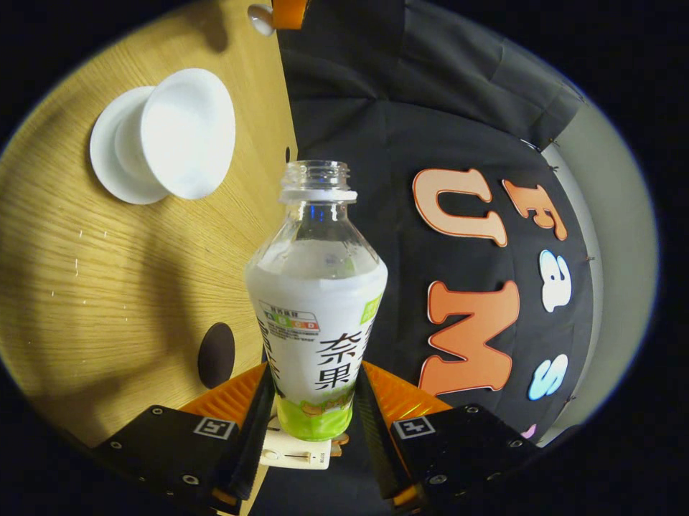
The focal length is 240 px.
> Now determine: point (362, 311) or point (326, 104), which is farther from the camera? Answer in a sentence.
That would be point (326, 104).
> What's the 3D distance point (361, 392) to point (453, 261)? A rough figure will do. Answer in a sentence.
They're about 51 centimetres apart.
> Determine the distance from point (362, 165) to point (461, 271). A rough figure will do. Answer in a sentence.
I get 41 centimetres.
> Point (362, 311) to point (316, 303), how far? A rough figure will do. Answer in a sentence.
It comes to 2 centimetres.
